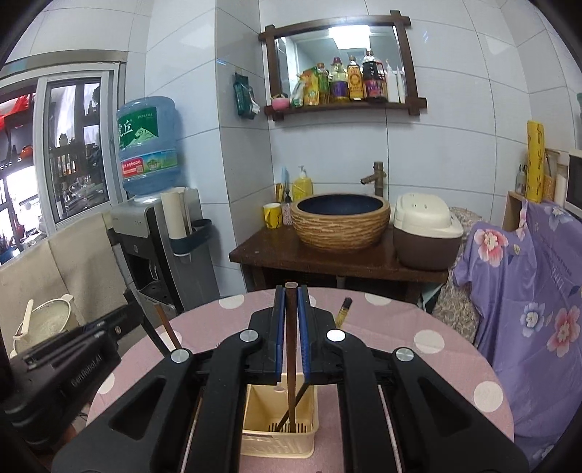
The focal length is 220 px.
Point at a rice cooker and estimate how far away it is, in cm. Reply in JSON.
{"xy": [427, 232], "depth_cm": 52.4}
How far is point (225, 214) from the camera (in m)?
0.866
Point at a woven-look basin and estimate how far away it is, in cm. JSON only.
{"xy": [330, 222], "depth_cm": 68.7}
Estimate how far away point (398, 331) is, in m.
0.402
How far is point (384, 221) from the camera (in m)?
0.723
